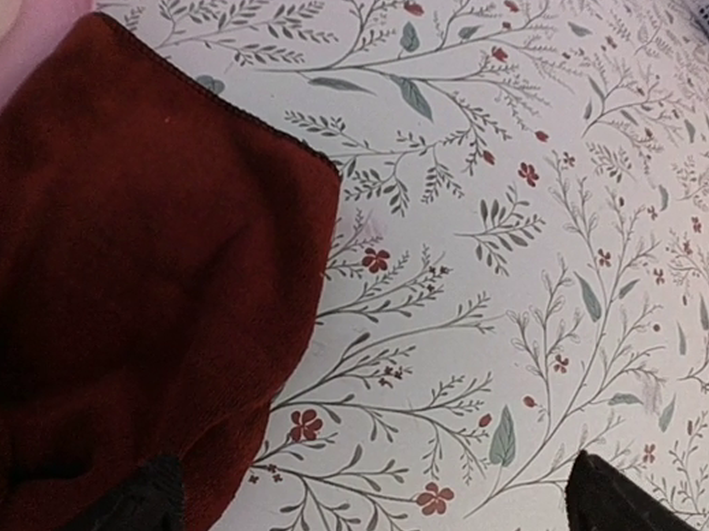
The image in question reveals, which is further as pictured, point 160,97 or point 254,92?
point 254,92

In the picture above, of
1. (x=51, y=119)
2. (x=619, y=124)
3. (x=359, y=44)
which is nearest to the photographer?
(x=51, y=119)

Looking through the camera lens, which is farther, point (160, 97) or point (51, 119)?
point (160, 97)

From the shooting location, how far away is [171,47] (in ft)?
0.794

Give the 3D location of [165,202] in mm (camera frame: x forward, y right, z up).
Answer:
(208, -90, 29)

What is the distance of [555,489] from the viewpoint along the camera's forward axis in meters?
0.229

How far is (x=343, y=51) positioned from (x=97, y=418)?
0.812ft

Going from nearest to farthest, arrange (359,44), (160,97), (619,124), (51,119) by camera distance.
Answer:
1. (51,119)
2. (160,97)
3. (359,44)
4. (619,124)

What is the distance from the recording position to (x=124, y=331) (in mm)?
185

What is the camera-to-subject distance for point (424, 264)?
24.7cm

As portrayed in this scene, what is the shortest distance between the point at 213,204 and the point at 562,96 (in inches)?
10.86

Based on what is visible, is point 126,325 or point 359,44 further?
point 359,44

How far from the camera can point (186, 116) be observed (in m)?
0.222

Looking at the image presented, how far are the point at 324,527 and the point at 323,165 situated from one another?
0.561ft

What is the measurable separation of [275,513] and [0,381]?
0.133 m

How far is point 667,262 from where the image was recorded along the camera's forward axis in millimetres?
308

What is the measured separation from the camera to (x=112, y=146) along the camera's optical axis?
8.13 inches

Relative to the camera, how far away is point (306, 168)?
215mm

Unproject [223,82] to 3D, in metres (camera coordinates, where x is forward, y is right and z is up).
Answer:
(0.245, -0.076, 0.104)

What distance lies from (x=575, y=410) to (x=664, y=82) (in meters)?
0.374

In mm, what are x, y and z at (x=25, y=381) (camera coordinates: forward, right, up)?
(159, -139, -50)

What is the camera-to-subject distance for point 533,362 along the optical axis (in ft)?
0.814

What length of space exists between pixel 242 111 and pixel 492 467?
8.91 inches
